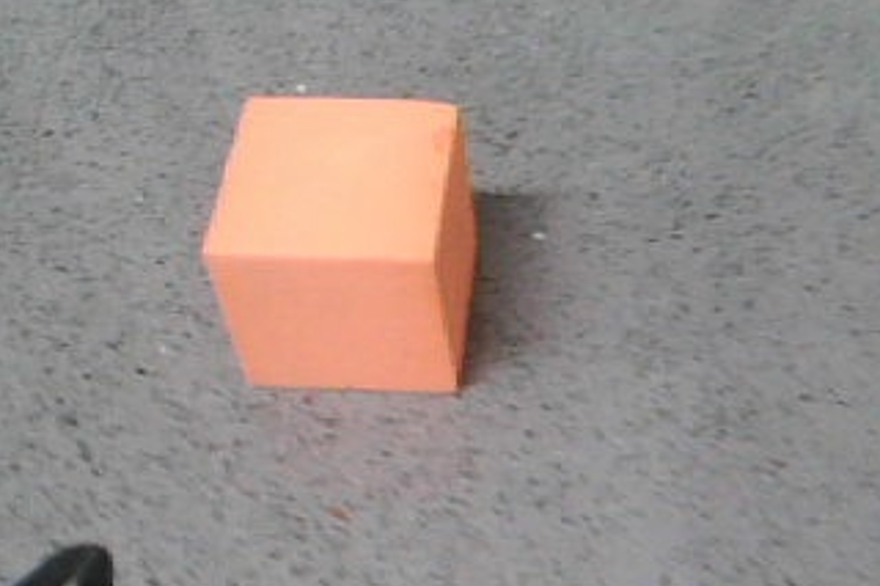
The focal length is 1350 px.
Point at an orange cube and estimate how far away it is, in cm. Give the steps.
Location: (342, 221)
Endpoints: (336, 385), (343, 99)
Size in the image = sqrt((343 - 336)^2 + (385 - 99)^2) = 286 px
Actual size: about 8.1 cm
Depth = focal length * actual size / size in the image = 1350 * 8.1 / 286 = 38.2 cm
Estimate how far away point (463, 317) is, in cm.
39.4
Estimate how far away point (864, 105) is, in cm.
45.6
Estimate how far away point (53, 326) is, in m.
0.410
